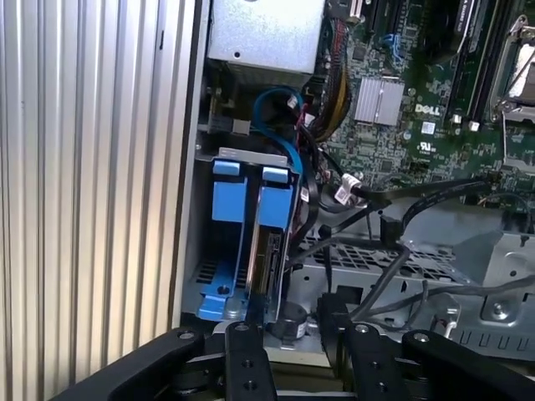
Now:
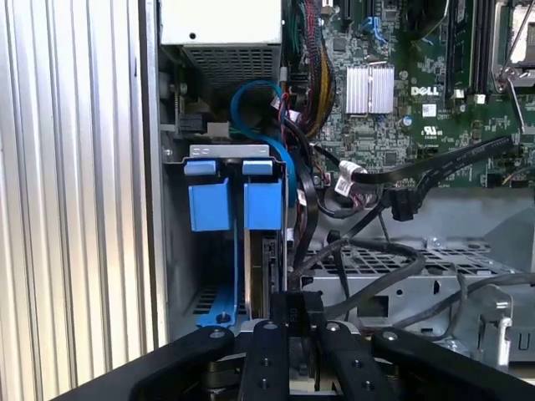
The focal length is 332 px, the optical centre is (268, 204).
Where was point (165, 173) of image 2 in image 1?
[196, 168]
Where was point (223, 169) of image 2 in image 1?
[244, 169]
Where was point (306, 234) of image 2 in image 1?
[303, 228]
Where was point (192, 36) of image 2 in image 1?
[237, 55]
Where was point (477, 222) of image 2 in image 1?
[450, 232]
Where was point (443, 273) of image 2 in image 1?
[412, 275]
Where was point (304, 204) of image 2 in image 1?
[305, 200]
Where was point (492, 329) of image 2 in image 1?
[441, 328]
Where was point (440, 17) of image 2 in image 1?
[453, 53]
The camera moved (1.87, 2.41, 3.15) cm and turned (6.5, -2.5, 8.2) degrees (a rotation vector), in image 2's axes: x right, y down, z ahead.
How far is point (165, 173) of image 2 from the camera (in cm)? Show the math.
Same point in image 1: (196, 168)
Lens distortion: small
With the camera's turn undone = (196, 168) rotated by (-6.5, 2.5, -8.2) degrees = (210, 215)
Disparity in x = 210 - 165 = 45 px
Pixels from centre = 210 - 268 = -58 px
Depth = (focal length * move right - pixels from centre * move ahead) / disparity = (332 * 1.87 - (-58) * 3.15) / 45 = (620.84 - (-182.7)) / 45 = 803.54 / 45 = 17.9 cm
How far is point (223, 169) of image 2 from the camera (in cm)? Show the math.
Same point in image 1: (244, 169)
Lens distortion: small
With the camera's turn undone = (244, 169) rotated by (-6.5, 2.5, -8.2) degrees = (257, 209)
Disparity in y = 209 - 169 = 40 px
Pixels from centre = 209 - 204 = 5 px
Depth = (focal length * move down - pixels from centre * move ahead) / disparity = (332 * 2.41 - 5 * 3.15) / 40 = (800.12 - 15.75) / 40 = 784.37 / 40 = 19.6 cm
